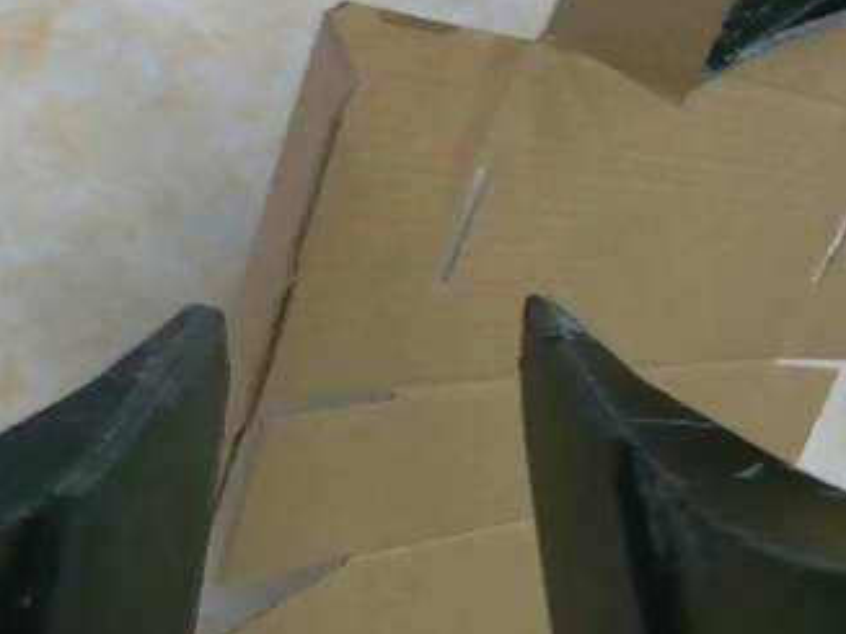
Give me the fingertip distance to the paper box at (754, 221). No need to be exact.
Around 172 millimeters.

